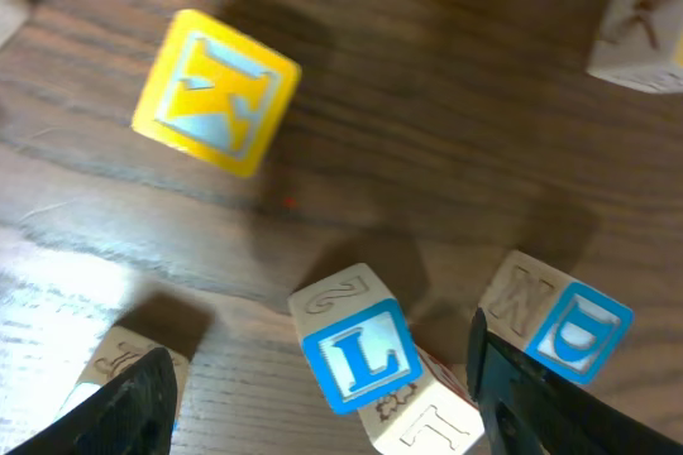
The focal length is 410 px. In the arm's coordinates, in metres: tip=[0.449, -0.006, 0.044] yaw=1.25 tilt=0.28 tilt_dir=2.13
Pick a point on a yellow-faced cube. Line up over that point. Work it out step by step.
Yellow-faced cube: pixel (658, 46)
Going straight down, the gripper lands at: (293, 321)
Gap right in the image ≈ 0.106 m
Gap up in the image ≈ 0.081 m
Image right, in the arm's axes = (cos(yaw), sin(yaw)) = (cos(1.25), sin(1.25)) = (0.315, 0.949)
Image up, in the arm's axes = (-sin(yaw), cos(yaw)) = (-0.949, 0.315)
Move = gap right × image right + gap up × image up = 0.106 × (0.315, 0.949) + 0.081 × (-0.949, 0.315) = (-0.043, 0.126) m
Goal = tip + move = (0.449, -0.006) + (-0.043, 0.126) = (0.406, 0.120) m
Length of the move = √((-0.043)² + 0.126²) = 0.133 m
Lined up already (within 0.02 m)? 0.133 ≥ 0.02, so no
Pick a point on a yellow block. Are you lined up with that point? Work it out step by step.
Yellow block: pixel (221, 81)
Going straight down, the gripper lands at: (293, 321)
Gap right in the image ≈ -0.019 m
Gap up in the image ≈ 0.066 m
Image right, in the arm's axes = (cos(yaw), sin(yaw)) = (cos(1.25), sin(1.25)) = (0.315, 0.949)
Image up, in the arm's axes = (-sin(yaw), cos(yaw)) = (-0.949, 0.315)
Move = gap right × image right + gap up × image up = -0.019 × (0.315, 0.949) + 0.066 × (-0.949, 0.315) = (-0.069, 0.003) m
Goal = tip + move = (0.449, -0.006) + (-0.069, 0.003) = (0.380, -0.003) m
Length of the move = √((-0.069)² + 0.003²) = 0.069 m
Lined up (within 0.02 m)? 0.069 ≥ 0.02, so no
